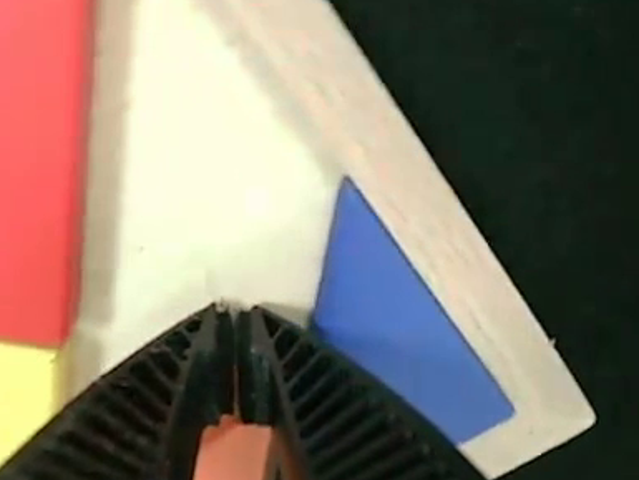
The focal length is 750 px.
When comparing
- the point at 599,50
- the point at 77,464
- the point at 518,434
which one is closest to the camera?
the point at 77,464

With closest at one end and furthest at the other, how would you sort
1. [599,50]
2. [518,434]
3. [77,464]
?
[77,464], [599,50], [518,434]

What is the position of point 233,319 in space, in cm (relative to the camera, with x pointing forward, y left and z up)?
(12.8, 1.5, -1.4)

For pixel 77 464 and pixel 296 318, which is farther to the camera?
pixel 296 318

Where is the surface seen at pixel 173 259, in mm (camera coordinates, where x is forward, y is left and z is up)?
(123, 24, -3)

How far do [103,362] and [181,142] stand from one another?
0.04m

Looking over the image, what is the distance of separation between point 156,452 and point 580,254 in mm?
76

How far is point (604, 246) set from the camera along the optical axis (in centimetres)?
12.8

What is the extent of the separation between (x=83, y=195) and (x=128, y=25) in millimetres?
27

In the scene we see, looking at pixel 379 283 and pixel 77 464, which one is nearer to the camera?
pixel 77 464

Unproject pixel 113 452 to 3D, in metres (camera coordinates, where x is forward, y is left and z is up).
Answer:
(0.094, 0.026, -0.026)

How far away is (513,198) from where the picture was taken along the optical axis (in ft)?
0.40

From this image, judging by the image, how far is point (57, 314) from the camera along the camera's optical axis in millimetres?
118

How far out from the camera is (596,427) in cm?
14.3

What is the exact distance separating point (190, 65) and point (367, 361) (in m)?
0.06

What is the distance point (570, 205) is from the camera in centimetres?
12.4

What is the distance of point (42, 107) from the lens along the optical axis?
0.10 metres

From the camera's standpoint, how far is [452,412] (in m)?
0.13

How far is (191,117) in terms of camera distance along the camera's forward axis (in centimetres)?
11.3

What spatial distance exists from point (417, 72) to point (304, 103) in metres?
0.02

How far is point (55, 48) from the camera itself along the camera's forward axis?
10.2 cm

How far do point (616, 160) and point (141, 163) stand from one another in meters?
0.07
